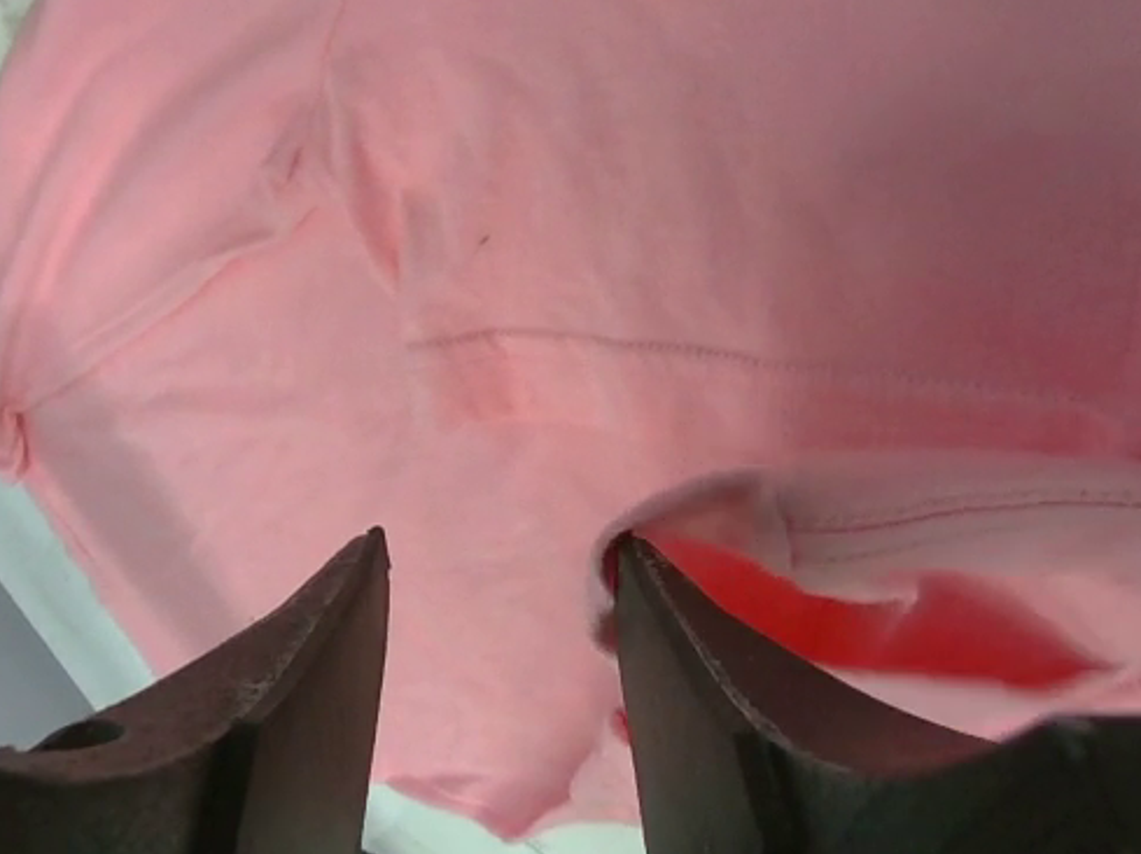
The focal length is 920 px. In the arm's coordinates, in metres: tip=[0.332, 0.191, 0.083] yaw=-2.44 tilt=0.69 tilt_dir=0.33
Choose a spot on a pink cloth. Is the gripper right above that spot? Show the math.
Pink cloth: at (465, 211)
Spot straight below the gripper: (701, 370)
Gap right in the picture ≈ -0.061 m
Gap up in the picture ≈ 0.022 m
Picture right, in the arm's axes = (cos(yaw), sin(yaw)) = (cos(-2.44), sin(-2.44)) = (-0.764, -0.645)
Picture up, in the arm's axes = (-sin(yaw), cos(yaw)) = (0.645, -0.764)
Move = gap right × picture right + gap up × picture up = -0.061 × (-0.764, -0.645) + 0.022 × (0.645, -0.764) = (0.061, 0.023) m
Goal = tip + move = (0.332, 0.191) + (0.061, 0.023) = (0.393, 0.214) m
Distance to move = √(0.061² + 0.023²) = 0.065 m
Lined up (within 0.02 m)? 0.065 ≥ 0.02, so no
